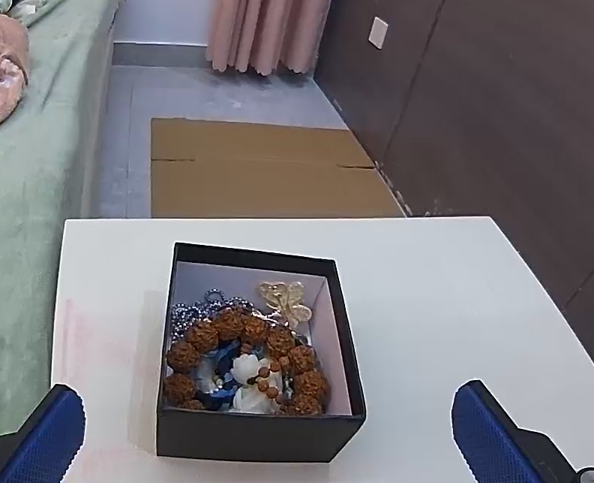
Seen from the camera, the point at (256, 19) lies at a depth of 1552 mm.
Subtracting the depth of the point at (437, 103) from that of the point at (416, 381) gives -825 mm.
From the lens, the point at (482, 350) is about 355 mm away.
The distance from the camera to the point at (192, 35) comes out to 1673 mm.
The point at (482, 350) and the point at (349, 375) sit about 164 mm from each other.
